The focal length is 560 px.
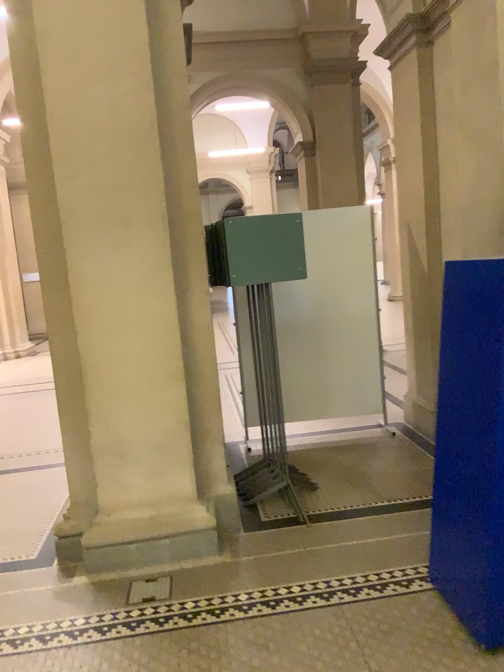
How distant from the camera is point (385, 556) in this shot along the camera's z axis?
2.81 meters

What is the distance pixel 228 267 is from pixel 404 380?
221 cm

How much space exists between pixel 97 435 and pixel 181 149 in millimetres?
1577

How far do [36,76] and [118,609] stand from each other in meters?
2.55

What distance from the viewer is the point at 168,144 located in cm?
291

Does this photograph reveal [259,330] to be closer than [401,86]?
Yes

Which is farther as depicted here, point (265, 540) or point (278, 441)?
point (278, 441)

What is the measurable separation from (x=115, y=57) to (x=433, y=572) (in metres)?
2.82

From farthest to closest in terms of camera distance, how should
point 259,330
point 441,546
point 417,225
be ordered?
1. point 417,225
2. point 259,330
3. point 441,546

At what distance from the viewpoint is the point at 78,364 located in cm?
300

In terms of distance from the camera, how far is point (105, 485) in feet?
9.76

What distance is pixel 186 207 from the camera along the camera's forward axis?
302 centimetres

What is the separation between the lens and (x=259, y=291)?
3475mm

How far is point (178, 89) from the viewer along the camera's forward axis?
2.93m

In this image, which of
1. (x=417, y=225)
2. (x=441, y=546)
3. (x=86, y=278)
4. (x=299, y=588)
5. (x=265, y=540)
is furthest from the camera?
(x=417, y=225)

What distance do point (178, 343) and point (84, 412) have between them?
2.08ft

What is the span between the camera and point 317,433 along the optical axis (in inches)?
188

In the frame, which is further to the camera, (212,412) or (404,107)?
(404,107)

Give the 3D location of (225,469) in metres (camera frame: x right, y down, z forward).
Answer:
(-0.18, 0.89, 3.66)

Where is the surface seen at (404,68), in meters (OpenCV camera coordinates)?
(1.19, -2.10, 4.41)

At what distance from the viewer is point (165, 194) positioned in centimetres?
290

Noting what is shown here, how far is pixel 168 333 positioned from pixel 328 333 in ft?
7.07

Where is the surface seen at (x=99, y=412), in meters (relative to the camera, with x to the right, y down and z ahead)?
(-0.80, 0.41, 2.92)
